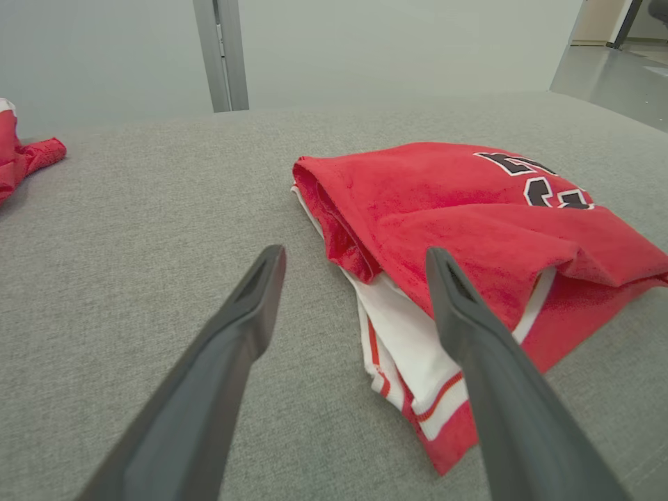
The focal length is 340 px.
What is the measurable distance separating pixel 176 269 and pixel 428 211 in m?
0.15

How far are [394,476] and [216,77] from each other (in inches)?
29.01

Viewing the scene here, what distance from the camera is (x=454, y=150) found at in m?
0.26

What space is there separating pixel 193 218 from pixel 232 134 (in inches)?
5.72

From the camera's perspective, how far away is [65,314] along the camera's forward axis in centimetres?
18.3

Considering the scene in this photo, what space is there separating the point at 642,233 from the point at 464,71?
776mm

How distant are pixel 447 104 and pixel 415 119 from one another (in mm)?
96

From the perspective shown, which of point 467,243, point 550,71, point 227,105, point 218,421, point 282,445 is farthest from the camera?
point 550,71

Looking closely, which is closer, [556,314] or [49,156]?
[556,314]

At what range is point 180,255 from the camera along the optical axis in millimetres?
216

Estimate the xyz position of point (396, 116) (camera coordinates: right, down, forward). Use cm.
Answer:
(7.7, -16.4, 40.6)

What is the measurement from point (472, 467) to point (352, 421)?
57 millimetres

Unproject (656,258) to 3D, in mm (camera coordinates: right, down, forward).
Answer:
(200, 5, 197)

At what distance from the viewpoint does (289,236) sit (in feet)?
0.76

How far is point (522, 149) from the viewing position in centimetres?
35.2

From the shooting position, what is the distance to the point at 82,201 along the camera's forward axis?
0.25m

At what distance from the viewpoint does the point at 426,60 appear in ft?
2.68

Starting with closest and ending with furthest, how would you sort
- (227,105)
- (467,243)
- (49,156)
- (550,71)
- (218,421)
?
1. (218,421)
2. (467,243)
3. (49,156)
4. (227,105)
5. (550,71)

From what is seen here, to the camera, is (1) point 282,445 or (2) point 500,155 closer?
(1) point 282,445

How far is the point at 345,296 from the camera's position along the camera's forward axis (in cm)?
20.1

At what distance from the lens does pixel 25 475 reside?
13.4 centimetres

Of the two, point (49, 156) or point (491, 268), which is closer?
point (491, 268)

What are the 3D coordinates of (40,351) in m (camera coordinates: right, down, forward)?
(-0.146, 0.050, 0.168)
